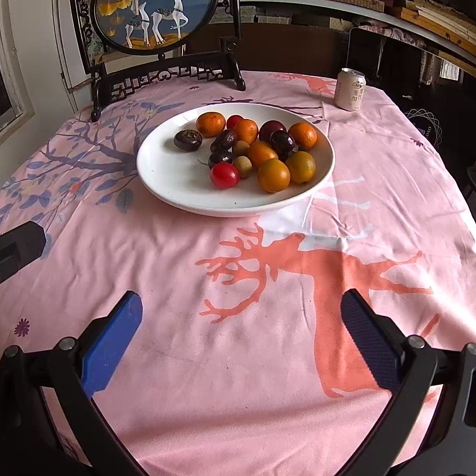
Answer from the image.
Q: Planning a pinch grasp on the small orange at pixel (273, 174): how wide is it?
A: 4 centimetres
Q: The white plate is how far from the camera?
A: 30 centimetres
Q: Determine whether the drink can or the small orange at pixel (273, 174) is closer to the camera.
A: The small orange
